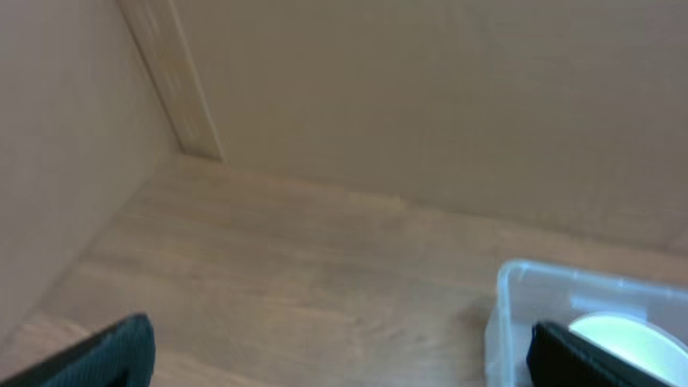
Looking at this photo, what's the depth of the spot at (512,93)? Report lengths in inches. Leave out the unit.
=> 20.6
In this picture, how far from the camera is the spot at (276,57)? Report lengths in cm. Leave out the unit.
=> 59.5
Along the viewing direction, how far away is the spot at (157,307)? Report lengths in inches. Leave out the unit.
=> 22.6
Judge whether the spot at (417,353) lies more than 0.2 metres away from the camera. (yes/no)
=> Yes.
